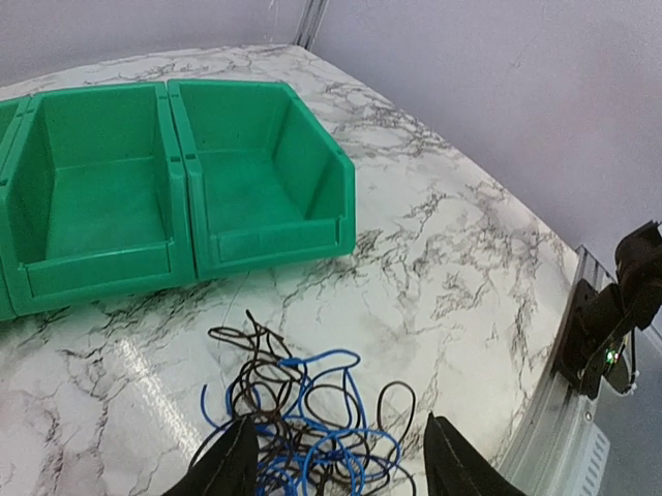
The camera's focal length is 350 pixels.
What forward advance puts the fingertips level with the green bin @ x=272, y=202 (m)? about 0.239 m
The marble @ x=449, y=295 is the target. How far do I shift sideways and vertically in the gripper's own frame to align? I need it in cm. 10.1 cm right and 7.5 cm down
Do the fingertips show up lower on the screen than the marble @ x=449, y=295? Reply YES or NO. YES
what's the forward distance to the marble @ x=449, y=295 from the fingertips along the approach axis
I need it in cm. about 20.3 cm
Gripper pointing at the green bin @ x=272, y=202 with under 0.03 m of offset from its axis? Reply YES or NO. NO
